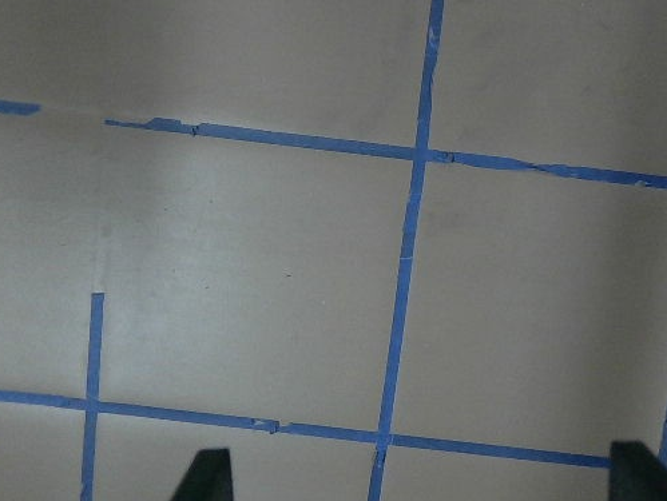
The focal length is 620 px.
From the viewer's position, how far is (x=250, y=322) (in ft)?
1.703

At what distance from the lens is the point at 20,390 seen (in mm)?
541

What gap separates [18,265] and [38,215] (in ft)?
0.148

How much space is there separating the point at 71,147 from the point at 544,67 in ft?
1.247

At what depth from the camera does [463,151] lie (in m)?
0.485

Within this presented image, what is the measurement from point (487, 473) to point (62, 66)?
0.482m

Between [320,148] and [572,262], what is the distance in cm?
22.5

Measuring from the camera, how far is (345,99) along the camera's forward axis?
1.591 ft

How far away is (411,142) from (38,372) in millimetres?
364

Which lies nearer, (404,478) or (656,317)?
(656,317)

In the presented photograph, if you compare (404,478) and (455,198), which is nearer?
(455,198)

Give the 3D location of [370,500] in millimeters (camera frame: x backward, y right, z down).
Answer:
(-538, 33, 215)

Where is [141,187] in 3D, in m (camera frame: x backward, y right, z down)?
(-0.506, -0.154, -0.051)

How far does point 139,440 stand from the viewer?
1.777ft

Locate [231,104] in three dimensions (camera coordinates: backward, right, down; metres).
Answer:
(-0.491, -0.080, -0.115)

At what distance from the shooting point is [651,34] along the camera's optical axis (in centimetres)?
46.1

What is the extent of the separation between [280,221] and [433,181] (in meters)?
0.128

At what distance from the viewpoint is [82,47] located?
1.613ft

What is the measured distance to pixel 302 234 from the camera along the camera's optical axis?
0.505 meters

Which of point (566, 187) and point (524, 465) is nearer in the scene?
point (566, 187)

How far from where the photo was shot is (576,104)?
474 mm
